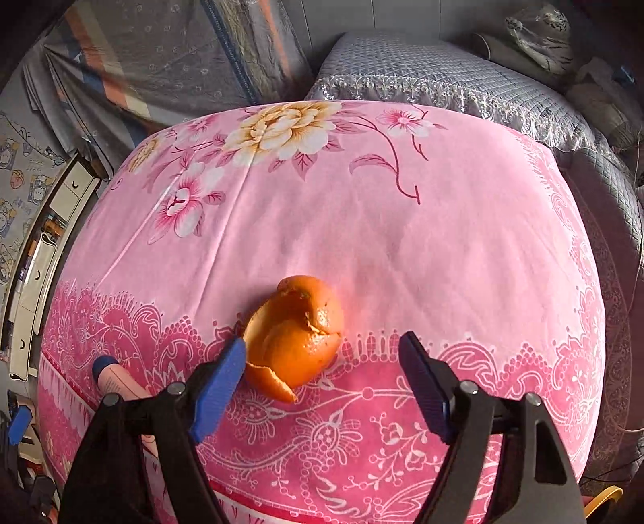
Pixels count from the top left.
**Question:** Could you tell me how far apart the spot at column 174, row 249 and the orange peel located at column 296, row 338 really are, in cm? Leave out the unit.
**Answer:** 15.2

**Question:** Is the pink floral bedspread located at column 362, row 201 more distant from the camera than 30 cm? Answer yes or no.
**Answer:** no

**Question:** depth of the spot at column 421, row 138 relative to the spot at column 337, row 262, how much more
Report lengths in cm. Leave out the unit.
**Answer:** 3.4

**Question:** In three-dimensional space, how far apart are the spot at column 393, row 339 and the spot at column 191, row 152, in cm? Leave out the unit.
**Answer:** 30.6

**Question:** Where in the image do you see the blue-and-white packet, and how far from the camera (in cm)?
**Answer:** blue-and-white packet not found

